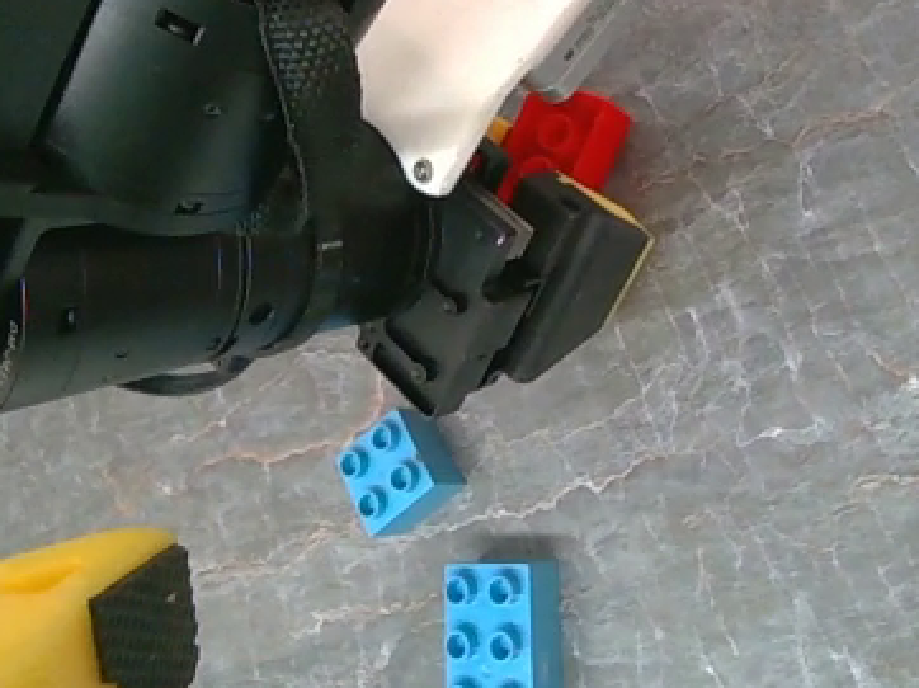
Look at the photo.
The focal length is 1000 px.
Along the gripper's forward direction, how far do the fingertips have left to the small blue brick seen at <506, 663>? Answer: 14.0 cm
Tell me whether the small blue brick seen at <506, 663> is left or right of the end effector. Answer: left
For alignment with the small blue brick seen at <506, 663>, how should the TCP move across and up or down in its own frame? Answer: left 1.8 cm, then down 18.6 cm
